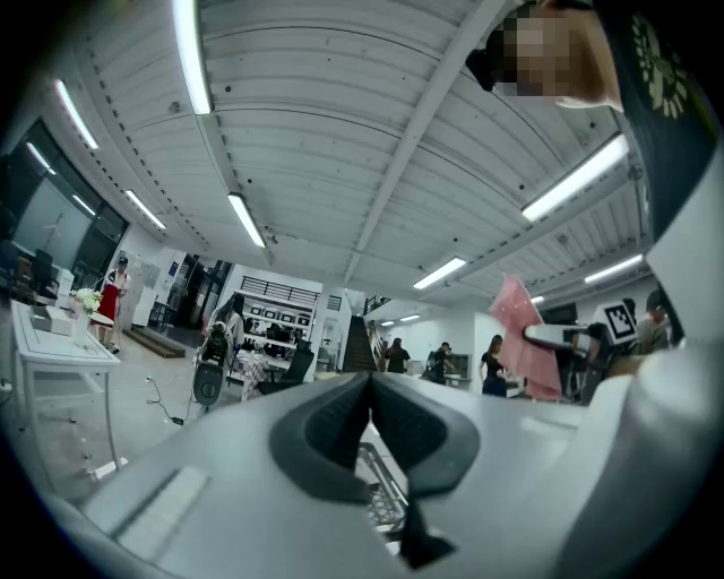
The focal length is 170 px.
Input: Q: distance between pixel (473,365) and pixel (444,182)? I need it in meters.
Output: 4.18m
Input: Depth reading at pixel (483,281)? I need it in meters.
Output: 3.51m
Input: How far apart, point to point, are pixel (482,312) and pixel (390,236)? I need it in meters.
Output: 3.58m
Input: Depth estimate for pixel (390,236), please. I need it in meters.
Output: 2.63m
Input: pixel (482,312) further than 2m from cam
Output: yep
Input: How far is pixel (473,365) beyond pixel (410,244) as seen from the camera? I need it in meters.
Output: 0.93m
